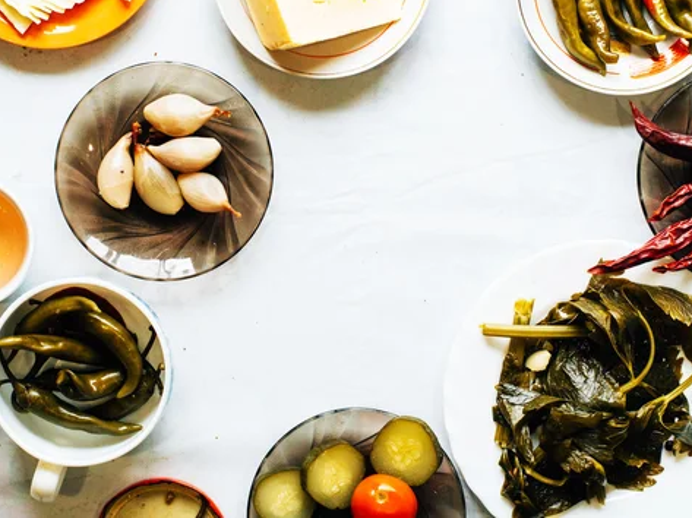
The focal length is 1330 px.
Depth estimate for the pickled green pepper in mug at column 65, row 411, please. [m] 0.807 m
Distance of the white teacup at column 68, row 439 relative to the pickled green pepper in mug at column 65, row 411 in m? 0.024 m
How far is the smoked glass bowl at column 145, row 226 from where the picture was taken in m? 0.835 m
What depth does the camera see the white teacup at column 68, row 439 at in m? 0.822 m
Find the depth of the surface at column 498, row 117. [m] 0.876 m
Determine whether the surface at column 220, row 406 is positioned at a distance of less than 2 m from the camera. Yes
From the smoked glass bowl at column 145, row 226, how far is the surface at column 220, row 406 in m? 0.130 m
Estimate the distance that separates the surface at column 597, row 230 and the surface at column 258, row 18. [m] 0.262 m
